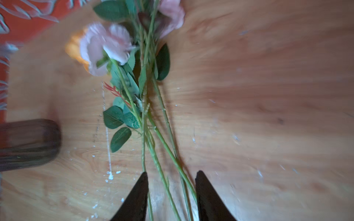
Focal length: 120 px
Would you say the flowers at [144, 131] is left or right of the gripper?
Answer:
left
